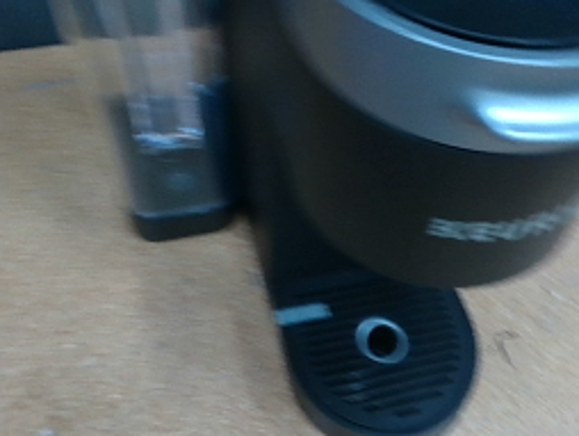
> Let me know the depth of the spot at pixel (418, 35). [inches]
7 inches
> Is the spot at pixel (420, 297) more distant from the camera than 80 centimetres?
no
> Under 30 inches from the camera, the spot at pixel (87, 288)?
yes
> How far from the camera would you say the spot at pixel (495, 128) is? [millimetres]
175 millimetres
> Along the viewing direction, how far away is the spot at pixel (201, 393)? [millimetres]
431 millimetres
